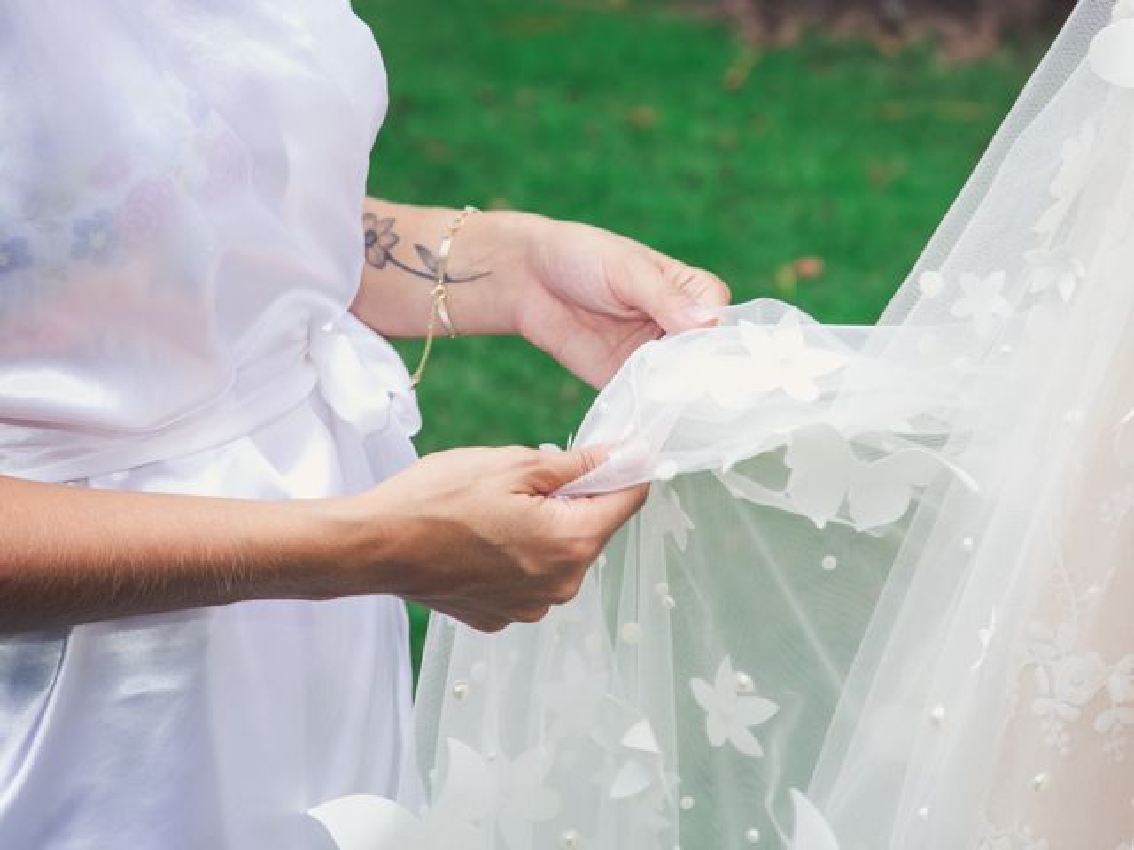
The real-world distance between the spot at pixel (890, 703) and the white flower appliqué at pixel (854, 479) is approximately 10 cm.
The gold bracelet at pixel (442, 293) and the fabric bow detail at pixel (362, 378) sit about 10 cm from each other.
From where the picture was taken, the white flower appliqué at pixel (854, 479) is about 111 cm away.
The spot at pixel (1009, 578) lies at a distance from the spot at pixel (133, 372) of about 38 cm.
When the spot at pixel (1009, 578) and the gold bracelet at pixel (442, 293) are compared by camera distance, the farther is the gold bracelet at pixel (442, 293).
